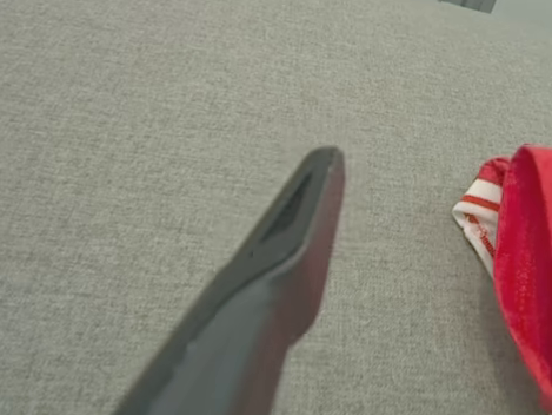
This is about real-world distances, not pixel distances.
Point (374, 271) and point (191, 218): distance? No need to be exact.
7 centimetres
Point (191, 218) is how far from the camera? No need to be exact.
22 centimetres
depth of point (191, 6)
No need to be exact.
33 centimetres
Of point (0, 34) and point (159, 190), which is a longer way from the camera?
point (0, 34)
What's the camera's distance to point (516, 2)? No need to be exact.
68 centimetres
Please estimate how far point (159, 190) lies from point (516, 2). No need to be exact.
62 centimetres
